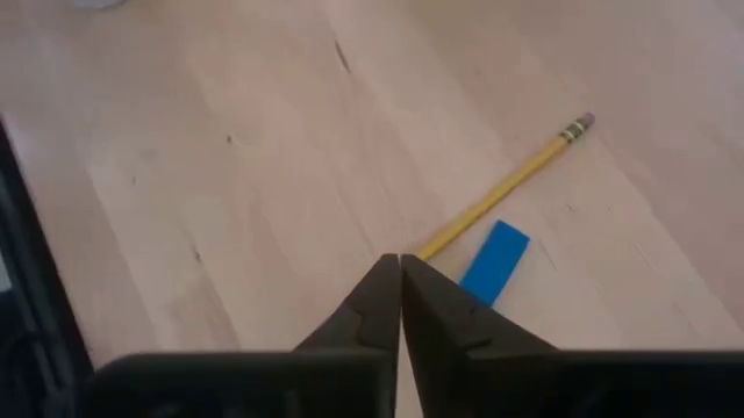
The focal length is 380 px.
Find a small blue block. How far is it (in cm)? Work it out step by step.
Pixel: (494, 261)
Opposite edges: (478, 252), (513, 273)
Apparent span = sqrt((513 - 478)^2 + (273 - 252)^2) = 41 px
Real span ≈ 2.1 cm
Depth = focal length * real span / apparent span = 380 * 2.1 / 41 = 19.5 cm
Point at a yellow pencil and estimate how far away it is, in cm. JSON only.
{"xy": [500, 187], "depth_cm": 20.8}
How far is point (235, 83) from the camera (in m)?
0.24
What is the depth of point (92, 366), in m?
0.23
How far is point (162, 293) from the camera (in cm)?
23.3
